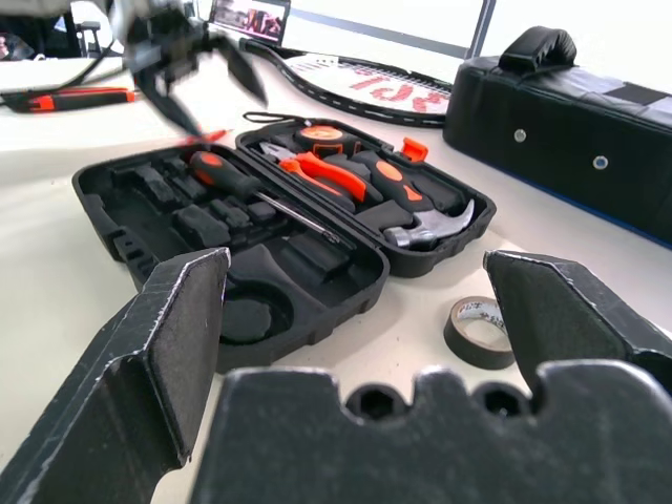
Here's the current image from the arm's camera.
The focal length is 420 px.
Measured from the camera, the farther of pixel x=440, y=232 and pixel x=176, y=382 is pixel x=440, y=232.
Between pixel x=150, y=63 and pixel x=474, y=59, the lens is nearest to pixel x=150, y=63.
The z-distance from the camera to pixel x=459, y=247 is 32 cm.
